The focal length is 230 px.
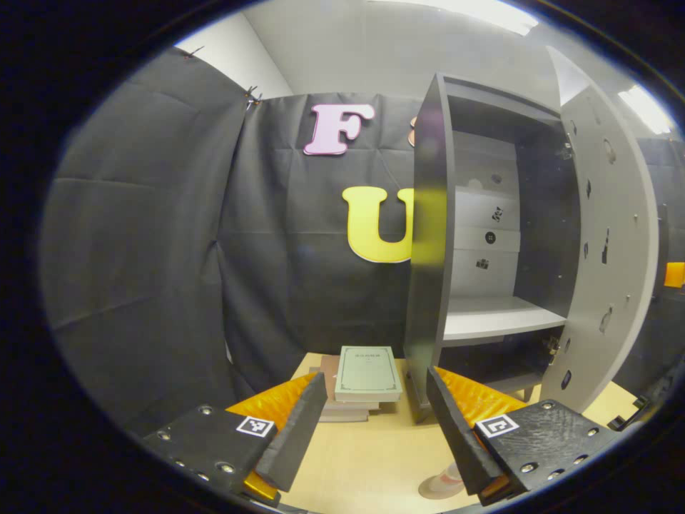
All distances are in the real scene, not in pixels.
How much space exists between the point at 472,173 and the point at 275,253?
0.788 m

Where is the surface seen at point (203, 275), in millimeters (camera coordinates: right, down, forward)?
(-537, 74, 754)

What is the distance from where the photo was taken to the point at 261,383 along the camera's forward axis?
2.943 ft

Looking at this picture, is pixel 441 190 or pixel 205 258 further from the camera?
pixel 205 258

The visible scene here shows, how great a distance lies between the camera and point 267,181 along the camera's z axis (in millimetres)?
868

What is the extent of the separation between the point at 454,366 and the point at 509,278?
0.385 metres

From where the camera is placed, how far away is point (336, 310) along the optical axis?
86.4cm

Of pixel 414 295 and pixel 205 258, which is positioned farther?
pixel 205 258

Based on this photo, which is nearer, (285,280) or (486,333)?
(486,333)

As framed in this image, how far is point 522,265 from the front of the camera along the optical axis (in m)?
0.578

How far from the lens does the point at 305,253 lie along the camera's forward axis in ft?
2.817

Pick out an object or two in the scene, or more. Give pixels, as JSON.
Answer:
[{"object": "coaster", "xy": [436, 488]}, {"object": "table", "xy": [363, 457]}]

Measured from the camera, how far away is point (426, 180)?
1.640 feet

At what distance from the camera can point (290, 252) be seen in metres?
0.861

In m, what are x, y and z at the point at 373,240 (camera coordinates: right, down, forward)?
(0.114, -0.071, 0.834)

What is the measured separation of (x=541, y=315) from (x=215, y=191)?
122.0 centimetres

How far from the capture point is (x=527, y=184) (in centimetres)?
53.2

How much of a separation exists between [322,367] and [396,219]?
0.657 metres
